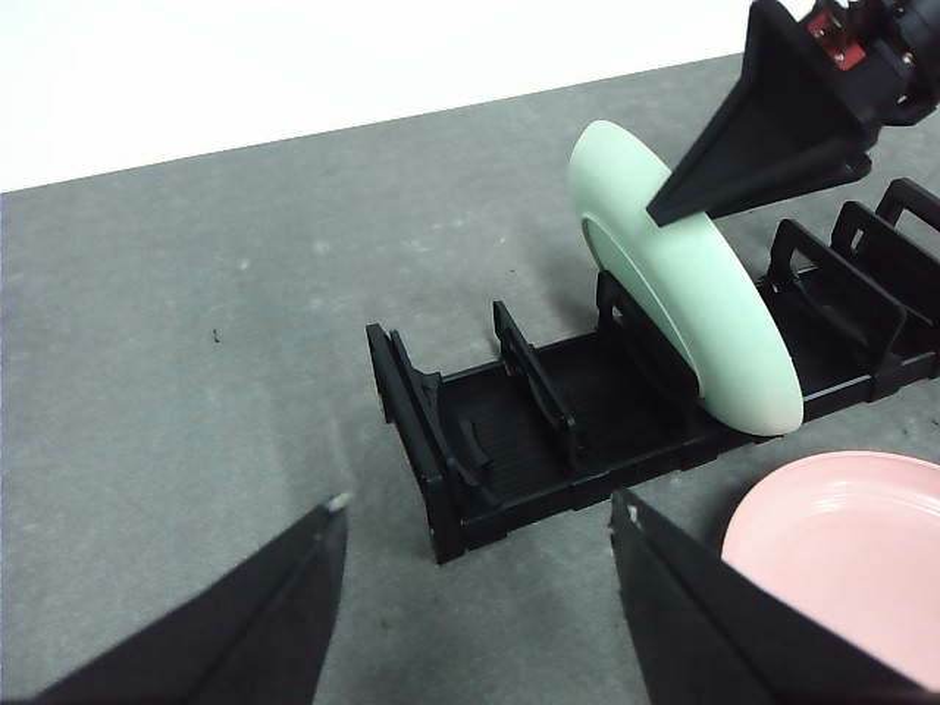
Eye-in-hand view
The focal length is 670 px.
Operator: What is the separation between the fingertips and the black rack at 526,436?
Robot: I estimate 29.9 centimeters.
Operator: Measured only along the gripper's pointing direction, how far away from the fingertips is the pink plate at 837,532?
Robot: 20.5 centimeters.
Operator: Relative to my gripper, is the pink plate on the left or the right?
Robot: Hmm, right.
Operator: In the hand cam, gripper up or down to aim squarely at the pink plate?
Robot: In the picture, down.
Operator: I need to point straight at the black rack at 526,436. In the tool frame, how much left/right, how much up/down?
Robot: Move 2.8 centimeters to the right and 12.5 centimeters down.
